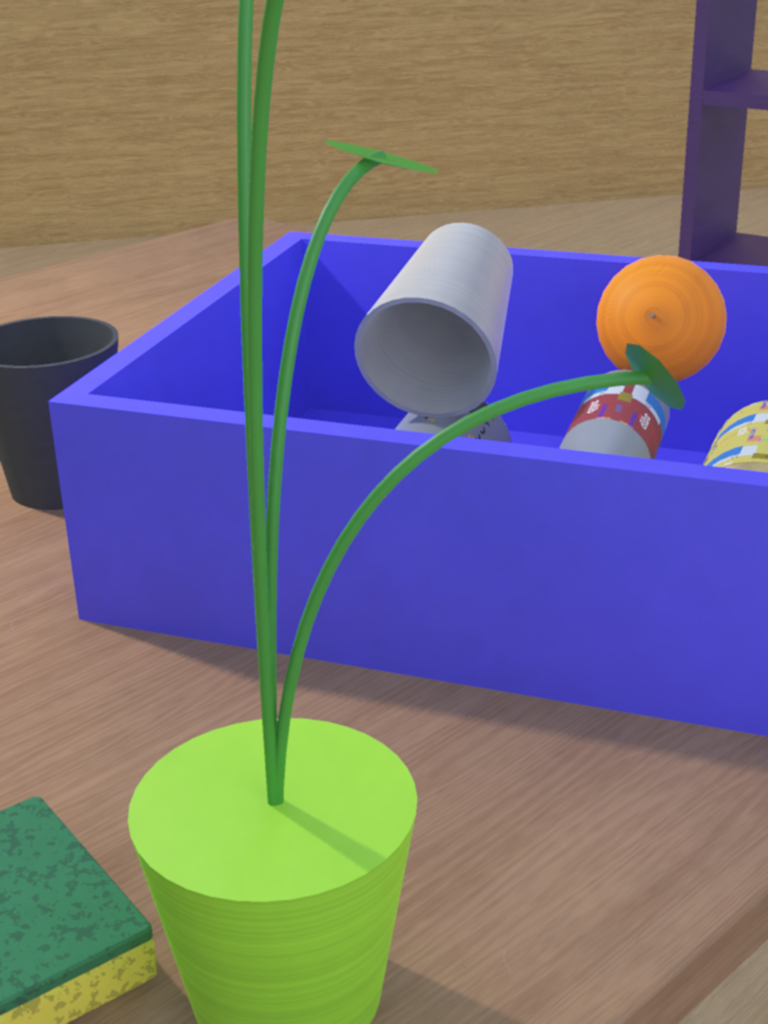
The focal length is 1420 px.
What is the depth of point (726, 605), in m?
0.601
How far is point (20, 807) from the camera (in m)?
0.552
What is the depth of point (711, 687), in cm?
62.0
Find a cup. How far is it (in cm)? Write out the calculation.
Position in the image: (432, 339)
Opposite edges: (390, 402), (508, 251)
Size in pixels = √((508 - 390)² + (402 - 251)²) = 192 px
True size ≈ 11.0 cm
Depth = focal length · true size / size in pixels = 1420 · 11.0 / 192 = 81.4 cm
